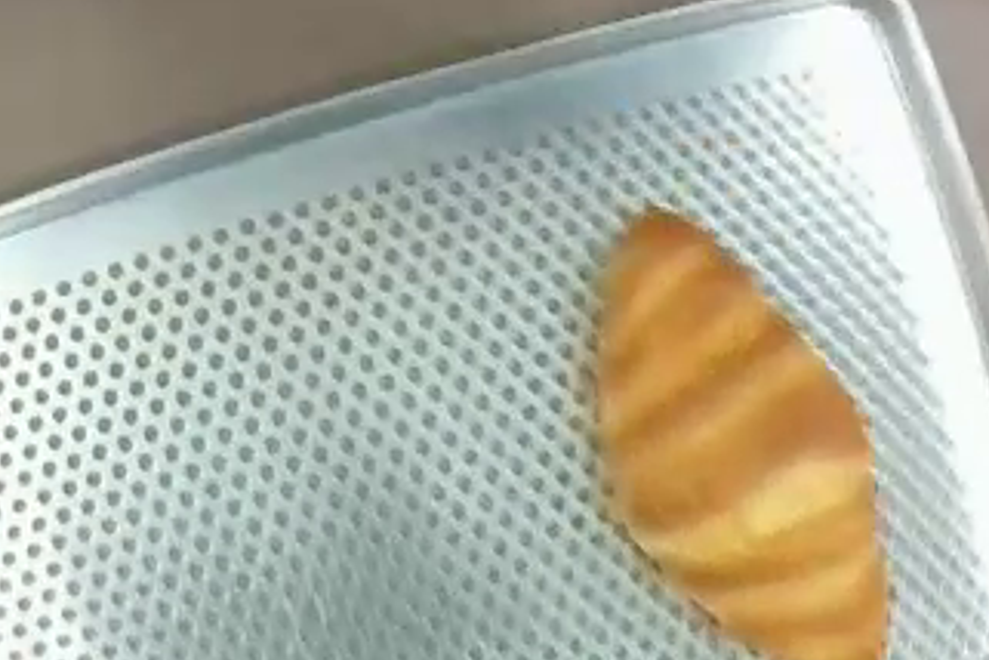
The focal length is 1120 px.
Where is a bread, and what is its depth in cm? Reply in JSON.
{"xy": [731, 430], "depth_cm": 28.1}
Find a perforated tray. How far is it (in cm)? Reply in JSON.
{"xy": [189, 461], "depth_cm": 31.2}
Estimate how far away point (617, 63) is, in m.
0.324
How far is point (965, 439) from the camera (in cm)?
33.8
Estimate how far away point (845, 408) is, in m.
0.287
